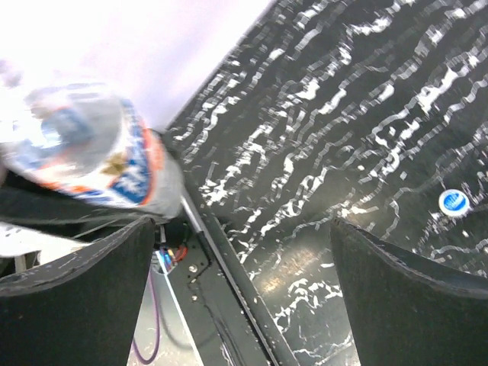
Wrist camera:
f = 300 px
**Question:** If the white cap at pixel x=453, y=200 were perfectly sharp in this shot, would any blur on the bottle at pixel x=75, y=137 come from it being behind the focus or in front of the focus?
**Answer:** in front of the focus

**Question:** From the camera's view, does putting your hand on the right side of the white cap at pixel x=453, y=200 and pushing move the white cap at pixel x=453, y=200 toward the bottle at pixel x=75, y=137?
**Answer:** yes

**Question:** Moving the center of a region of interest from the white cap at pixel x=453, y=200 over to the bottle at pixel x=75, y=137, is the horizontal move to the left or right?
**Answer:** left

